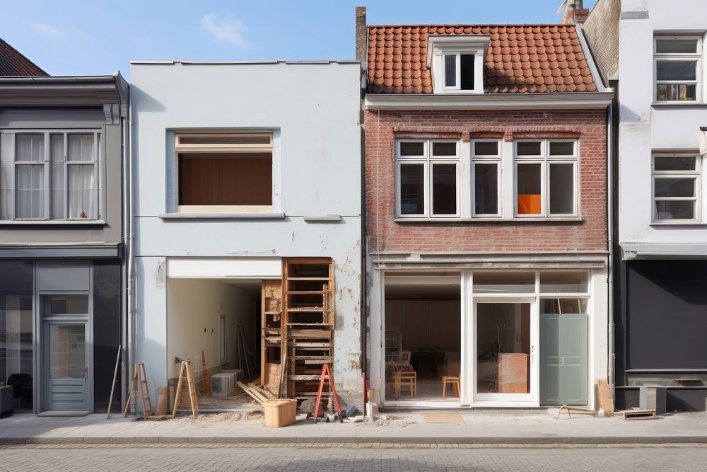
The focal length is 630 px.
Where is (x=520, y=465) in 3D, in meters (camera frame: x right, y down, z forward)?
(2.41, 3.31, 9.16)

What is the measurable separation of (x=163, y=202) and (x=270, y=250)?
8.17 feet

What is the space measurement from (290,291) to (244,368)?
5568 mm

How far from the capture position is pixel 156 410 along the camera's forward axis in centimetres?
1289

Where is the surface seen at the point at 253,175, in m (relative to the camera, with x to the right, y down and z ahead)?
(-2.18, -1.33, 13.84)

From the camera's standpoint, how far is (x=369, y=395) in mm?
12836

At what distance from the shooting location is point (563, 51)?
14758mm

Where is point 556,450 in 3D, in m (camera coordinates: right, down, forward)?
(3.30, 3.49, 10.32)

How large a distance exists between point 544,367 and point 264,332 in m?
5.98

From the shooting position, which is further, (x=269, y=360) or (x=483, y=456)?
(x=269, y=360)

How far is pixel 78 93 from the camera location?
43.2ft

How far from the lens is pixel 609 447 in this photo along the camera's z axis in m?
10.5

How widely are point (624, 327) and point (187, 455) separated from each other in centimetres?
897

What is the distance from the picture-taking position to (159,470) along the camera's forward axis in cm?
891

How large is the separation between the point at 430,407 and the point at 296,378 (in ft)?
9.55

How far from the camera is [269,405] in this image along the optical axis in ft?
38.7

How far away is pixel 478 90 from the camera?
44.1 feet

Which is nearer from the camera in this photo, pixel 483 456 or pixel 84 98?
pixel 483 456

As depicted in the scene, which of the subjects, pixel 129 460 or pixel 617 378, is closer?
pixel 129 460

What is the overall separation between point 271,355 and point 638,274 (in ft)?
26.1

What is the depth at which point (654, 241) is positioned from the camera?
13141 millimetres
